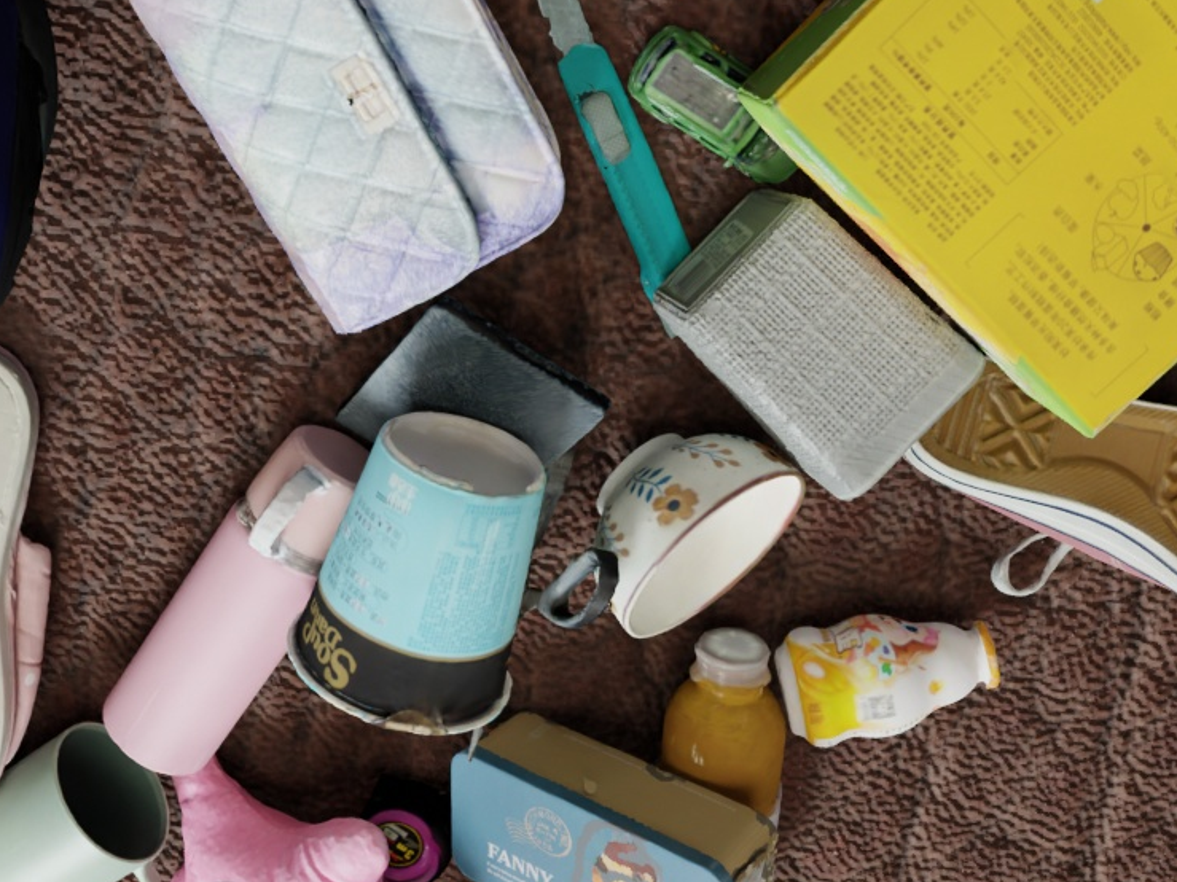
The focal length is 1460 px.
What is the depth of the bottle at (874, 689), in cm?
76.1
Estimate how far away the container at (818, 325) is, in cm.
67.0
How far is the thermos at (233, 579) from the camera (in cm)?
74.3
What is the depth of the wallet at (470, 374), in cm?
70.4
